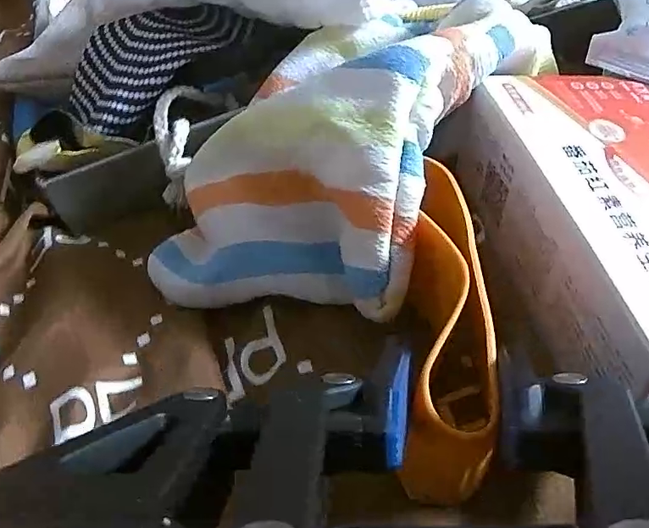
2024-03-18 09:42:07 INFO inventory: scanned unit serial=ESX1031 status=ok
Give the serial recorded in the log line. ESX1031
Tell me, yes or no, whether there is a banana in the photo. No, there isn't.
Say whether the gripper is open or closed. The gripper is open.
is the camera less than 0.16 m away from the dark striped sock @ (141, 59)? Nope.
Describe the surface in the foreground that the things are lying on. It is a brown surface with white lettering and small white squares printed on it.
